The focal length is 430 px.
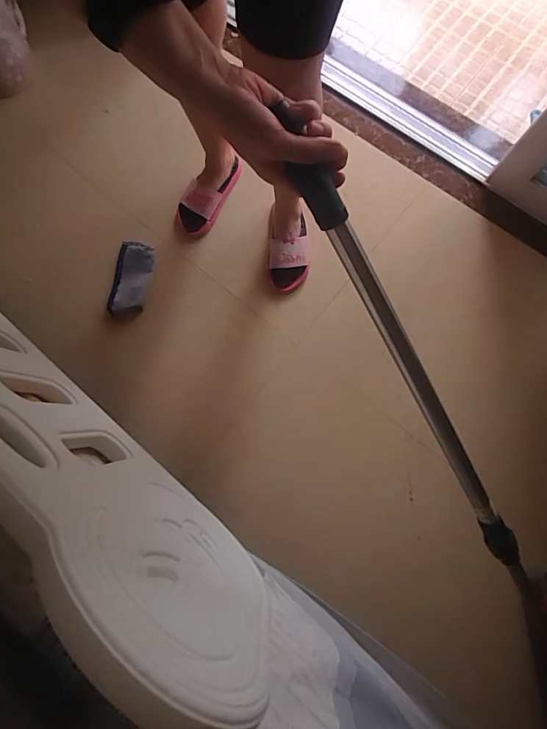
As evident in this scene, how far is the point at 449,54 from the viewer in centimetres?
121.2

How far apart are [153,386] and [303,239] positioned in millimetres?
521

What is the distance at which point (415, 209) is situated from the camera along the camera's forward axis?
1159 mm

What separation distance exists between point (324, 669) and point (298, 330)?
2.276 ft

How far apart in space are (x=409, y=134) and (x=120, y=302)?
943 mm

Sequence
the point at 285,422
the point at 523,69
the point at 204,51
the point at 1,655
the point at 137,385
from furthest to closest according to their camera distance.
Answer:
1. the point at 523,69
2. the point at 285,422
3. the point at 137,385
4. the point at 1,655
5. the point at 204,51

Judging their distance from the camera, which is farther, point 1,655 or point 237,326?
point 237,326

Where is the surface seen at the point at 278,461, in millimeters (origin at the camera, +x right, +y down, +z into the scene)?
(6, 215, 1074)

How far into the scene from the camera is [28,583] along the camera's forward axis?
48.3cm

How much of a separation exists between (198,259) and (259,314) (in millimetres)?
220

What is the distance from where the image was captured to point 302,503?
1056 millimetres

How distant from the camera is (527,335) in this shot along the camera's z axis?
1095 mm

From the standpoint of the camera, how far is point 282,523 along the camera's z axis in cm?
103.2

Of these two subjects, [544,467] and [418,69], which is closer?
[544,467]

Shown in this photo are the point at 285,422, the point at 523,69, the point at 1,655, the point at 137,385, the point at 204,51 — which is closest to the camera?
the point at 204,51

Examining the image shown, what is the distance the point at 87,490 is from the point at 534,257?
1.161m

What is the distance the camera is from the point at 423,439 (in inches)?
41.61

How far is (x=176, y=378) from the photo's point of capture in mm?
1022

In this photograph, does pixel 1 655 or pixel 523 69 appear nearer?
pixel 1 655

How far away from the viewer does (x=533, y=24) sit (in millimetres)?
1215

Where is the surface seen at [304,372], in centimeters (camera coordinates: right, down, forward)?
(7.5, 0.3, 111.0)

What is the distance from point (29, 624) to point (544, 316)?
1.181m

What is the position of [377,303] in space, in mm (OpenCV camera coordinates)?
(108, -71, 455)
